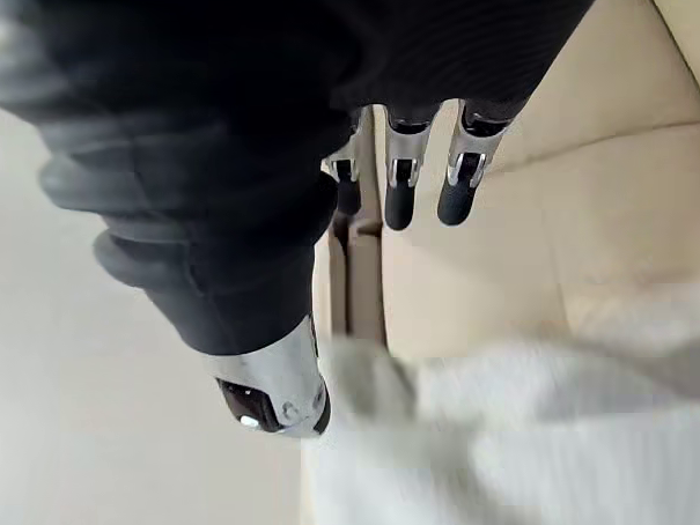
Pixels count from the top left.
which nearer point <311, 256> vs point <410, 175> = point <311, 256>
spatial distance point <167, 212> to point <265, 403> (meters) = 0.05
camera-to-point <167, 212> distance (meters) = 0.05
depth of point <317, 187> (meters) = 0.06
measured depth of point <404, 143> (meters) = 0.15
point <229, 346> camera distance (meters) = 0.07
point <265, 403> depth (meters) = 0.08
true distance point <404, 143> to point <317, 187> (meters) = 0.10
